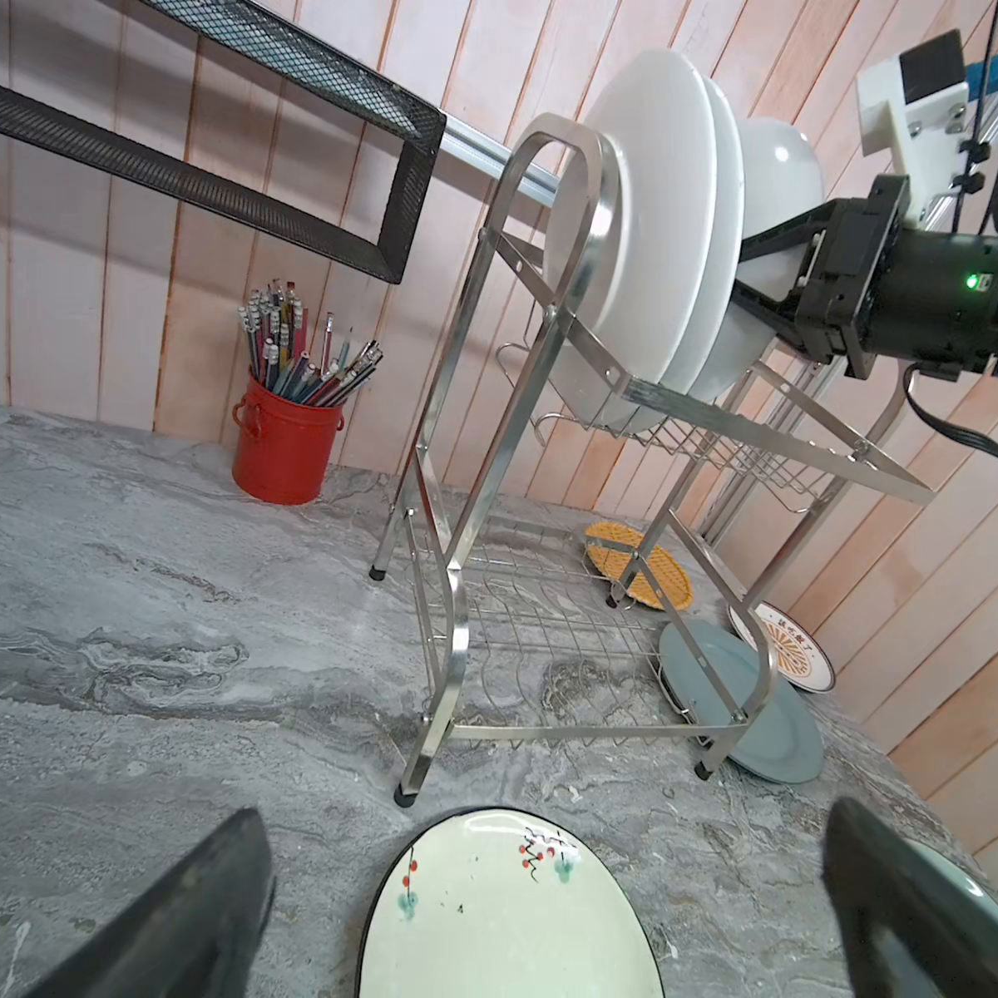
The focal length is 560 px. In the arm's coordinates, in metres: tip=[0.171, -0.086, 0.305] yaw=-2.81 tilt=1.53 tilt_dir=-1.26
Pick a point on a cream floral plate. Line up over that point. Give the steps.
Cream floral plate: at (503, 912)
Where the gripper would land: below the image
Error right in the image ≈ 0.101 m
Error up in the image ≈ 0.149 m
Image right, in the arm's axes = (cos(yaw), sin(yaw)) = (cos(-2.81), sin(-2.81)) = (-0.946, -0.326)
Image up, in the arm's axes = (-sin(yaw), cos(yaw)) = (0.326, -0.946)
Move = error right × image right + error up × image up = 0.101 × (-0.946, -0.326) + 0.149 × (0.326, -0.946) = (-0.047, -0.174) m
Goal = tip + move = (0.171, -0.086) + (-0.047, -0.174) = (0.124, -0.260) m
Distance to move = √((-0.047)² + (-0.174)²) = 0.180 m
Lined up before the move (within 0.02 m)? 0.180 ≥ 0.02, so no
